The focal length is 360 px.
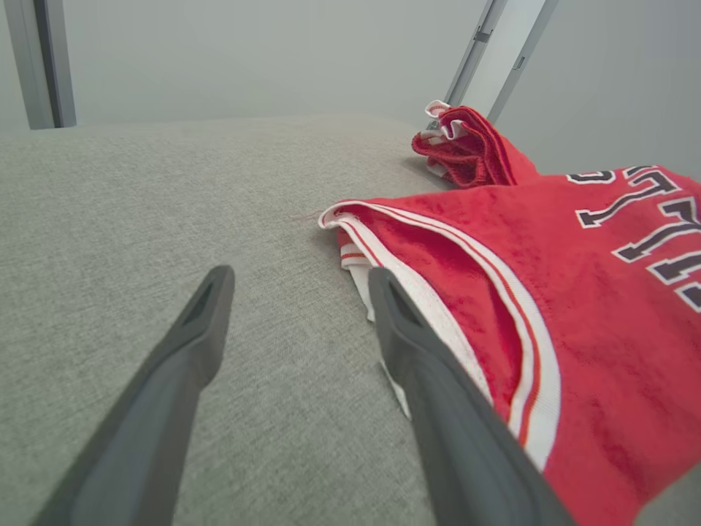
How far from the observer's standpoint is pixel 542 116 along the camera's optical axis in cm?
118.0

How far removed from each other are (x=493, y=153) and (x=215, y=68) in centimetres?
52.3

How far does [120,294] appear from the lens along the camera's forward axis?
146 mm

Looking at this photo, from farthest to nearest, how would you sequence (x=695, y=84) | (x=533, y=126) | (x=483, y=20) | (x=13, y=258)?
(x=533, y=126) → (x=483, y=20) → (x=695, y=84) → (x=13, y=258)

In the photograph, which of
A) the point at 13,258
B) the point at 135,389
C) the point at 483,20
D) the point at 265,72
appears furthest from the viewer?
the point at 483,20

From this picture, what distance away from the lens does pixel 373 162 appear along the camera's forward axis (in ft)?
1.090

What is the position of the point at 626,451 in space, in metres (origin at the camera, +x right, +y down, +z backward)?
(0.117, 0.080, -0.160)

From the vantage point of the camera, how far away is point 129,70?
0.504 m

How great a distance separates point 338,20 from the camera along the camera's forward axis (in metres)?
0.717

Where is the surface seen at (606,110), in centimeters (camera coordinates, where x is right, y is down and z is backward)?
(71.8, -42.9, -104.2)

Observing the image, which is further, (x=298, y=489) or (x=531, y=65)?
(x=531, y=65)

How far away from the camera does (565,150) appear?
3.769ft

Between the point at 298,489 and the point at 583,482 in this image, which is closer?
the point at 298,489

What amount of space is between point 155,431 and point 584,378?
190 mm

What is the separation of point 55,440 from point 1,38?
0.545m

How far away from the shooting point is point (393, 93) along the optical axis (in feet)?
3.236

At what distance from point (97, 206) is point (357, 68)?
0.800 meters

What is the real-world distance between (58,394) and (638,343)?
0.821ft

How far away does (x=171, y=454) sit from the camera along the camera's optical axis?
0.063 m

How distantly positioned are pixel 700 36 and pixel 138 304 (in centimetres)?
124.2

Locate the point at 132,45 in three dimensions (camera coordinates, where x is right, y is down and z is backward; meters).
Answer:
(-0.324, -0.326, -0.488)

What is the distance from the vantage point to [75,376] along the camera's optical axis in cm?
11.6

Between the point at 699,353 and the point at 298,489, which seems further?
the point at 699,353
